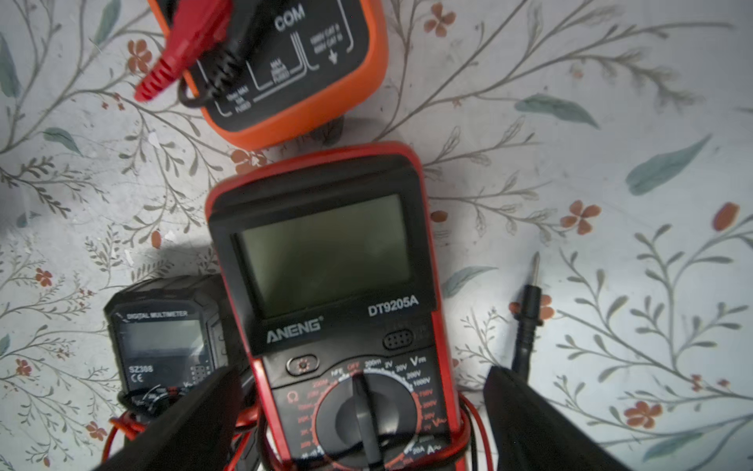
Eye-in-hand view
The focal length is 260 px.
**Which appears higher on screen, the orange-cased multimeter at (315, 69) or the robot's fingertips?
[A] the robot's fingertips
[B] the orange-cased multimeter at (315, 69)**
B

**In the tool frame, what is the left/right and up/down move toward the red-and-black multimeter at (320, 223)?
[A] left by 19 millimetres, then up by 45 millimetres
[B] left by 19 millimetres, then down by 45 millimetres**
A

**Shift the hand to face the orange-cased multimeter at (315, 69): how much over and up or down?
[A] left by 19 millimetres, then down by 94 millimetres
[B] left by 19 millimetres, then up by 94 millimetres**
B

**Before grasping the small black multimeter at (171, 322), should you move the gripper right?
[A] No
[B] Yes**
A

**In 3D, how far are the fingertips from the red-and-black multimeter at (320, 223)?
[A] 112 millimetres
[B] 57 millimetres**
B

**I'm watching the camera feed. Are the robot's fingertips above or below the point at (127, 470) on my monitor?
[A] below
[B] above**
B

